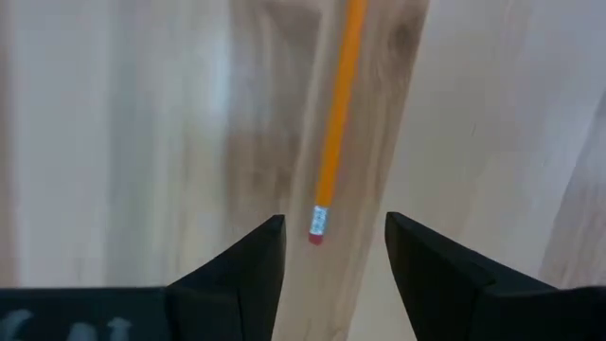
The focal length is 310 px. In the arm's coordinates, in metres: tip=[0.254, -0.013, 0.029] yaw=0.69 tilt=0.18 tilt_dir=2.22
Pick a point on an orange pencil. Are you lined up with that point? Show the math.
Orange pencil: pixel (323, 206)
Where the gripper would land: (327, 200)
Gap right in the picture ≈ -0.002 m
Gap up in the picture ≈ -0.004 m
Picture right, in the arm's axes = (cos(yaw), sin(yaw)) = (cos(0.69), sin(0.69)) = (0.771, 0.637)
Picture up, in the arm's axes = (-sin(yaw), cos(yaw)) = (-0.637, 0.771)
Move = gap right × picture right + gap up × picture up = -0.002 × (0.771, 0.637) + (-0.004) × (-0.637, 0.771) = (0.001, -0.004) m
New position = tip + move = (0.254, -0.013) + (0.001, -0.004) = (0.255, -0.017) m
Length of the move = √(0.001² + (-0.004)²) = 0.004 m
Lined up (within 0.02 m)? 0.004 < 0.02, so yes
